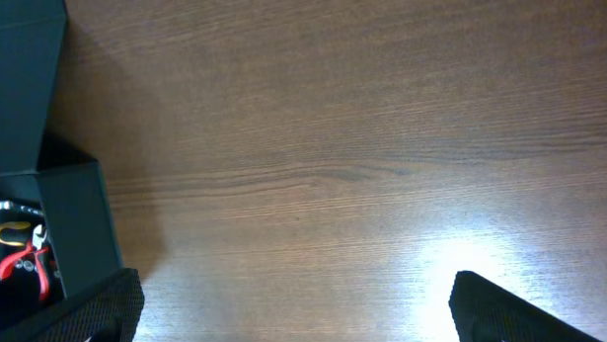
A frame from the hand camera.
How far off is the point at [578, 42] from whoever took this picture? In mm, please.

Around 299 mm.

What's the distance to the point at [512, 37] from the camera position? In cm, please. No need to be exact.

Roughly 30 cm.

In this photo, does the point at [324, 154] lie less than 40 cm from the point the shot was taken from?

yes

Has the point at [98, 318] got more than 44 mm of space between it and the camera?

yes

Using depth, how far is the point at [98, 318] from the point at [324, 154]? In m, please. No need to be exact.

Straight line: 0.29 m.

